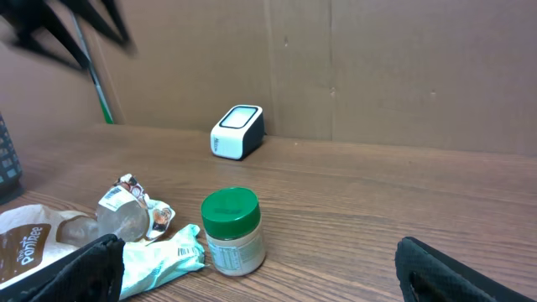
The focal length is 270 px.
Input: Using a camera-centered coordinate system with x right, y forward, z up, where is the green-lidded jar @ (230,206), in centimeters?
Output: (-4.0, 30.4, -6.3)
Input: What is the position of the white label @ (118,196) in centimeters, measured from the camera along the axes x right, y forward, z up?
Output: (-22.3, 40.9, -7.1)
